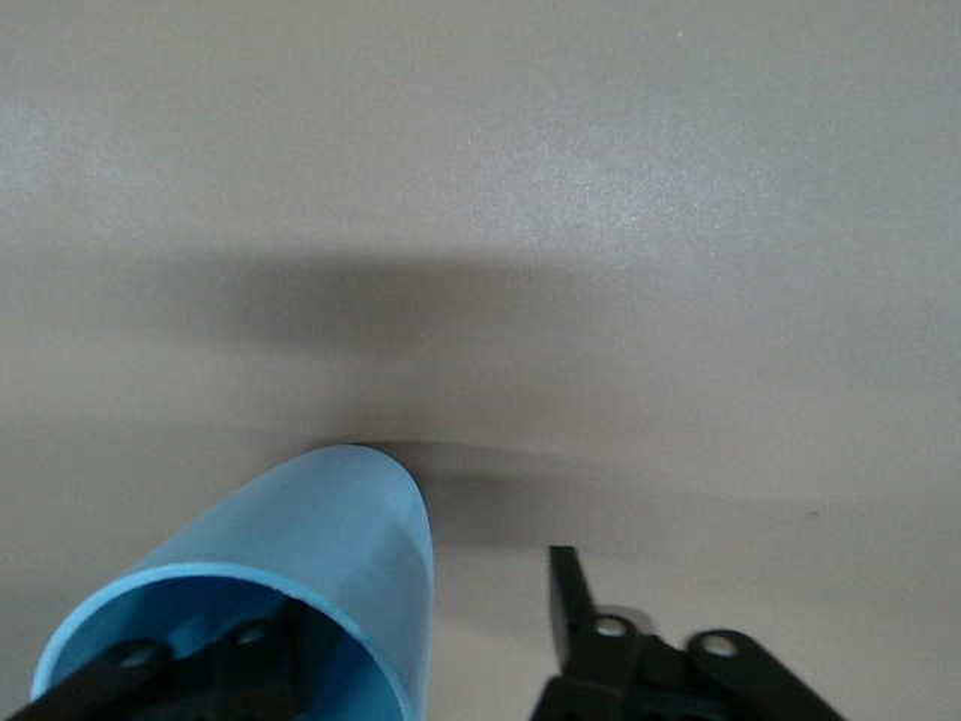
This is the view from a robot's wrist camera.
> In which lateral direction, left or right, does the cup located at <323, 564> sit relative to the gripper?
Left, that's it.
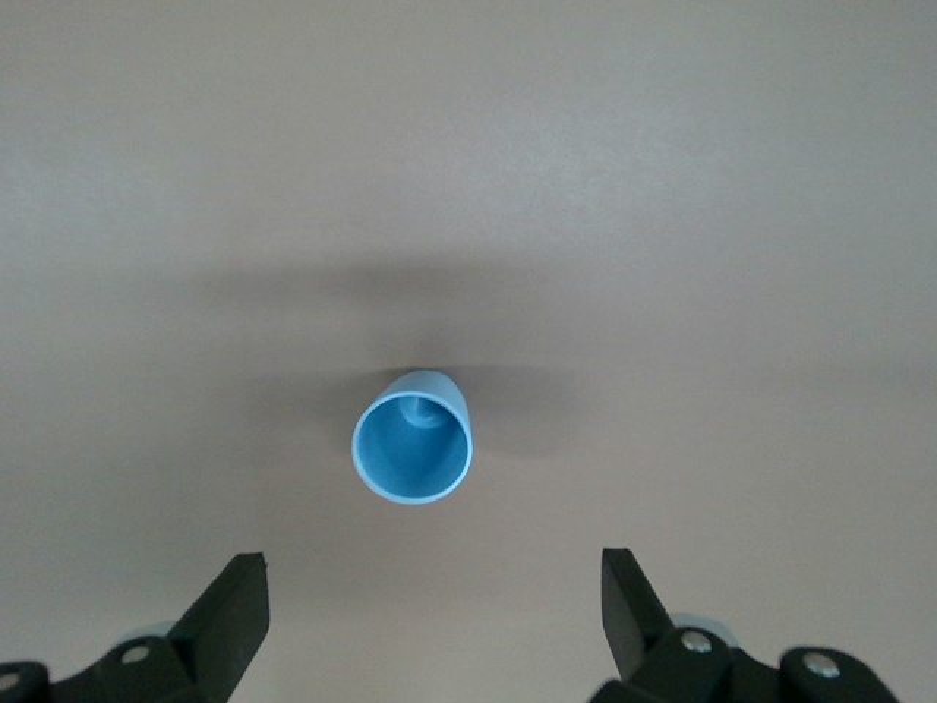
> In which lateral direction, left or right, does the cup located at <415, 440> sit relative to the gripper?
Left, that's it.
